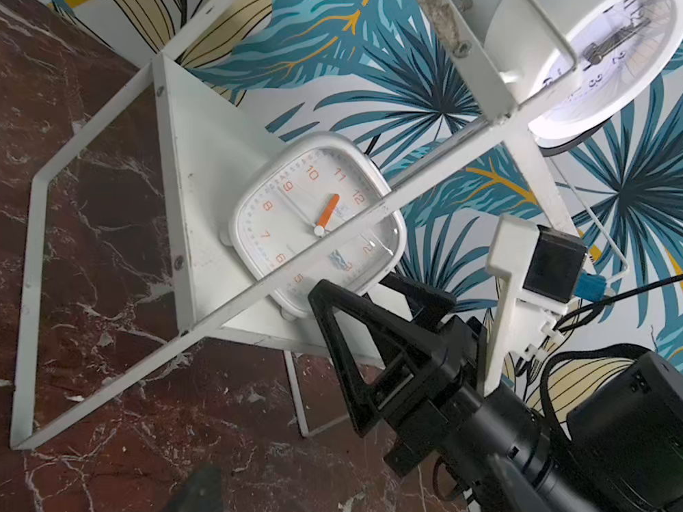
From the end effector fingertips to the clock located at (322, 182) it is 18.0 cm.
